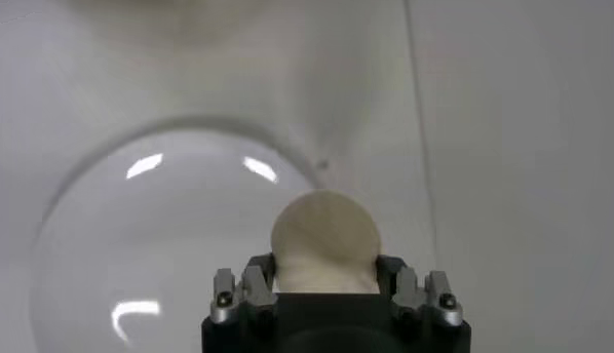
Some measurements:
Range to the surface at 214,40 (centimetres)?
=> 42.3 centimetres.
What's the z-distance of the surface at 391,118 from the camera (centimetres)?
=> 47.6 centimetres.
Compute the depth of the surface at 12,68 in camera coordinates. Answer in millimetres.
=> 364 millimetres.
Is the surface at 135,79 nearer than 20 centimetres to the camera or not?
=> No.
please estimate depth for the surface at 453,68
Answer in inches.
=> 19.8 inches.
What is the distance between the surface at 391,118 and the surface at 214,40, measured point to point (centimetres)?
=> 25.8 centimetres.
